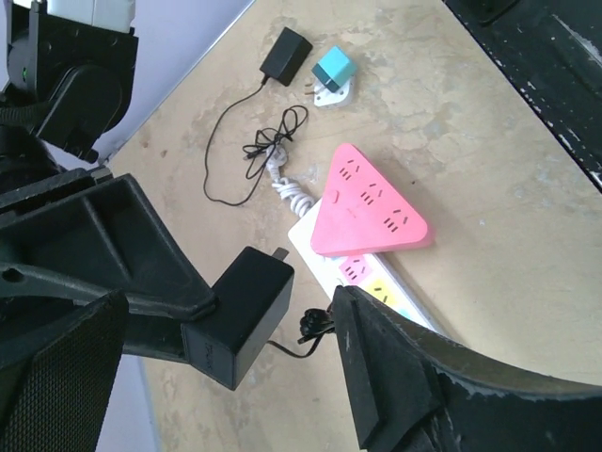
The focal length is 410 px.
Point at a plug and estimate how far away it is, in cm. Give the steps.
Location: (286, 56)
Edge pixels: (273, 78), (300, 35)
Apparent size = √((300 − 273)² + (78 − 35)²) = 51 px
True size ≈ 7.1 cm
Distance = focal length × true size ÷ apparent size = 410 × 7.1 ÷ 51 = 57.1 cm
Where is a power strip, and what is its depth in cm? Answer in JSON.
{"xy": [364, 270], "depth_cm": 46.8}
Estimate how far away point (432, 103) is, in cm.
47.9
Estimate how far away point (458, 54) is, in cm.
46.7
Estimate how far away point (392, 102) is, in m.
0.51
